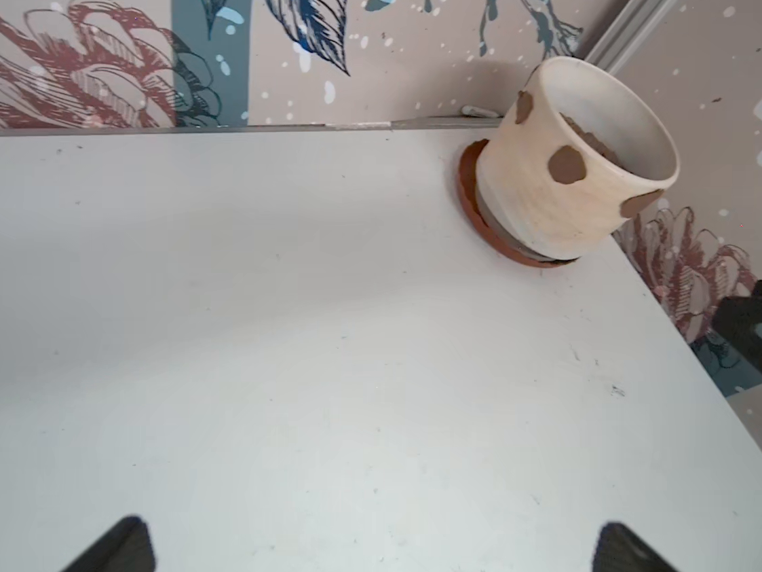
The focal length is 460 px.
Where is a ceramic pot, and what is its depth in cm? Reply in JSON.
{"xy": [577, 163], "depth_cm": 49.1}
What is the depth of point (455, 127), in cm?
74.8
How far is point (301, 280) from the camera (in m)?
0.48
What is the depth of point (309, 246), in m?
0.50
